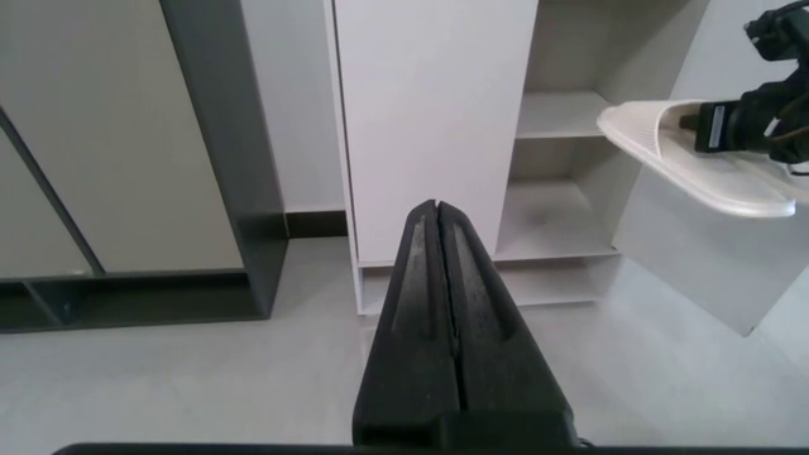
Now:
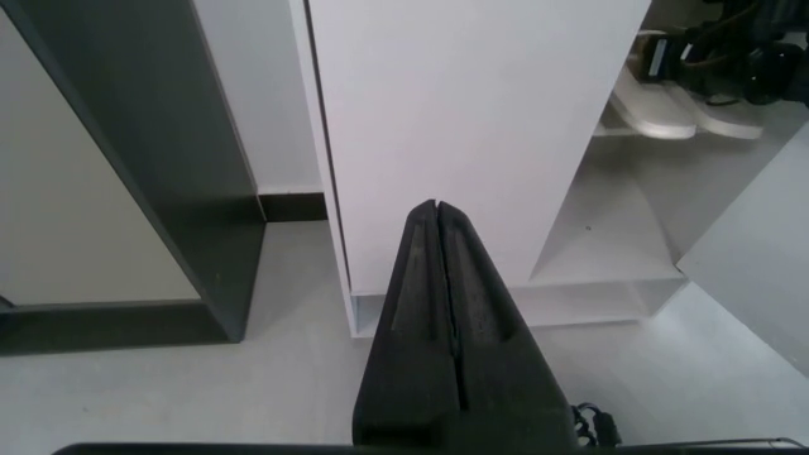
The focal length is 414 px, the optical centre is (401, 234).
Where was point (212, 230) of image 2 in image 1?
[256, 221]
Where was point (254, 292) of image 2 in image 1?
[279, 287]
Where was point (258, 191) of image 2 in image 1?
[285, 209]
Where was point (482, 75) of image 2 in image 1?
[441, 87]
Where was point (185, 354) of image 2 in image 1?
[223, 329]
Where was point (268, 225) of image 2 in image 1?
[290, 241]
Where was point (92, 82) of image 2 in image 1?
[206, 96]
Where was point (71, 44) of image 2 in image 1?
[200, 73]
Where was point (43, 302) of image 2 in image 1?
[128, 271]
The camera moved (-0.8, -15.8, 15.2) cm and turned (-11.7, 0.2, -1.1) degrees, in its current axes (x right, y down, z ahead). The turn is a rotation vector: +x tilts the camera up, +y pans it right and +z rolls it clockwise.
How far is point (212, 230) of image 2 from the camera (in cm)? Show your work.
Match in image 1: (256, 221)
Lens distortion: small
With the camera's turn undone = (256, 221) rotated by (11.7, -0.2, 1.1) degrees = (251, 132)
Disparity in y = 132 − 230 = -98 px
Pixels from centre = 132 − 234 = -102 px
Depth = (focal length × move down − pixels from centre × move ahead) ÷ disparity = (414 × (-15.8) − (-102) × 15.2) ÷ (-98) = (-6541.2 − (-1550.4)) ÷ (-98) = -4990.8 ÷ (-98) = 50.9 cm
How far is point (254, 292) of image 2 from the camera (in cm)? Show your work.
Match in image 1: (279, 287)
Lens distortion: small
With the camera's turn undone = (279, 287) rotated by (11.7, -0.2, 1.1) degrees = (278, 200)
Disparity in y = 200 − 292 = -92 px
Pixels from centre = 200 − 234 = -34 px
Depth = (focal length × move down − pixels from centre × move ahead) ÷ disparity = (414 × (-15.8) − (-34) × 15.2) ÷ (-92) = (-6541.2 − (-516.8)) ÷ (-92) = -6024.4 ÷ (-92) = 65.5 cm
